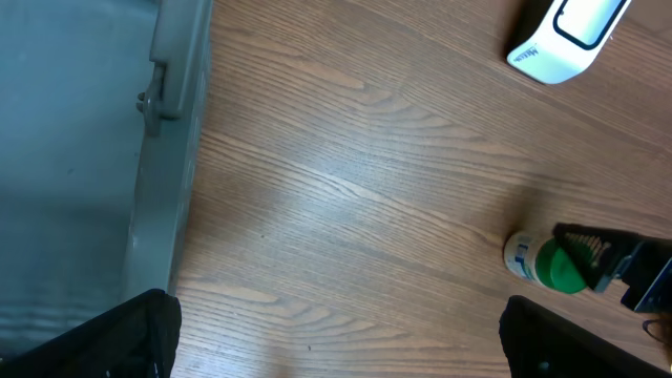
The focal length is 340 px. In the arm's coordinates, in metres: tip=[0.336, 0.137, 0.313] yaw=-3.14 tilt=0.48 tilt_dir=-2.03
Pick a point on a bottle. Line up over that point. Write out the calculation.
Bottle: pixel (538, 260)
Going straight down, the gripper lands at: (274, 210)
Error right in the image: about 0.318 m
Error up in the image: about -0.059 m
Image right, in the arm's axes = (cos(yaw), sin(yaw)) = (cos(-3.14), sin(-3.14)) = (-1.000, -0.002)
Image up, in the arm's axes = (-sin(yaw), cos(yaw)) = (0.002, -1.000)
Move = error right * image right + error up * image up = 0.318 * (-1.000, -0.002) + (-0.059) * (0.002, -1.000) = (-0.318, 0.058) m
New position = tip + move = (0.336, 0.137) + (-0.318, 0.058) = (0.018, 0.195) m
Length of the move = sqrt((-0.318)^2 + 0.058^2) = 0.323 m
Lined up to begin with (within 0.02 m)? 0.323 >= 0.02, so no
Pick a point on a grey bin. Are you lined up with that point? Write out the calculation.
Grey bin: pixel (99, 156)
Going straight down, the gripper lands at: (274, 210)
Error right in the image: about -0.185 m
Error up in the image: about 0.059 m
Image right, in the arm's axes = (cos(yaw), sin(yaw)) = (cos(-3.14), sin(-3.14)) = (-1.000, -0.002)
Image up, in the arm's axes = (-sin(yaw), cos(yaw)) = (0.002, -1.000)
Move = error right * image right + error up * image up = -0.185 * (-1.000, -0.002) + 0.059 * (0.002, -1.000) = (0.185, -0.059) m
New position = tip + move = (0.336, 0.137) + (0.185, -0.059) = (0.521, 0.078) m
Length of the move = sqrt(0.185^2 + (-0.059)^2) = 0.194 m
Lined up (within 0.02 m)? 0.194 >= 0.02, so no
